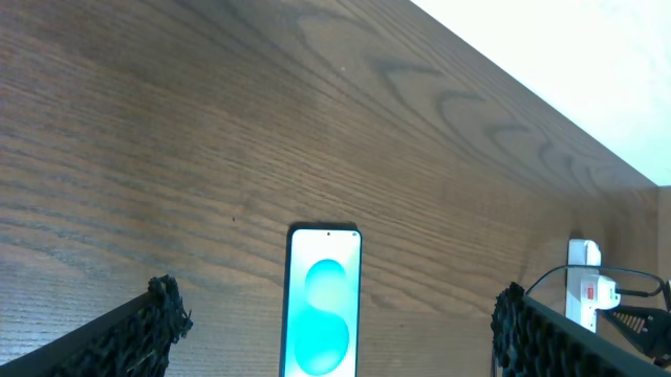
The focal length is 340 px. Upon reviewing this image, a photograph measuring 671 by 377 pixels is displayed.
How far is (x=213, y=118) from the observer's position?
27.0cm

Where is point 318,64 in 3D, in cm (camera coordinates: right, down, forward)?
(-1.9, -11.9, 32.5)

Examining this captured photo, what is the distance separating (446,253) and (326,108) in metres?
0.223

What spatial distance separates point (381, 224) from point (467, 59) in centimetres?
26.2

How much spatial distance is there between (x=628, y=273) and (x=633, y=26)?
55.8 cm

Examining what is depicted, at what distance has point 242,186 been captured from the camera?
28.0 centimetres

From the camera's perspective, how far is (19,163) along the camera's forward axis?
0.206 meters

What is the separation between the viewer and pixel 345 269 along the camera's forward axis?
0.316m

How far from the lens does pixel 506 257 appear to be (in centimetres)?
47.3

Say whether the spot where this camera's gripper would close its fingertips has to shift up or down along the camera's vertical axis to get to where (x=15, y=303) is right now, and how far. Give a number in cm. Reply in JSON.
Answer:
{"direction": "down", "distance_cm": 3.5}

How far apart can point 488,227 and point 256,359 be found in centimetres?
33.2

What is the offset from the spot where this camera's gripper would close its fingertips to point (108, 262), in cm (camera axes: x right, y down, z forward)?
(-15.4, 1.6, 13.2)

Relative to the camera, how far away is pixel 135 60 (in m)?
0.243

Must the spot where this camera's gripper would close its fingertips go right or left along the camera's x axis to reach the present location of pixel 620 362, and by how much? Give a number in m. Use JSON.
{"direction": "right", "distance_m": 0.049}

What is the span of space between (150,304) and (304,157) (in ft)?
0.762

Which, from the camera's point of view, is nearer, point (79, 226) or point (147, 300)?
point (147, 300)

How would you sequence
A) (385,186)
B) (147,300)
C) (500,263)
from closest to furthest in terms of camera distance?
(147,300), (385,186), (500,263)

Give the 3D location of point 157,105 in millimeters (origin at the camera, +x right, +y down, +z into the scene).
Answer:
(-133, -61, 249)

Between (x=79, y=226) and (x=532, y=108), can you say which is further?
(x=532, y=108)

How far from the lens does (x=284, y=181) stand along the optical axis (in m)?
0.299

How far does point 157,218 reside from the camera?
245mm

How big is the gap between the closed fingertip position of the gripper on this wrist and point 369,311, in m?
0.263

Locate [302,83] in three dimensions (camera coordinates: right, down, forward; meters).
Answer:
(-0.033, -0.097, 0.314)

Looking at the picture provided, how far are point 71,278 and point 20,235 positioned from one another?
0.126 ft

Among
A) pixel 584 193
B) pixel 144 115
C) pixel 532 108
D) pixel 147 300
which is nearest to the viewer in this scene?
pixel 147 300

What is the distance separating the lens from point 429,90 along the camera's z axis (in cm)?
40.6

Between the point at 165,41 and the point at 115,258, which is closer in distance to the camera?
the point at 115,258
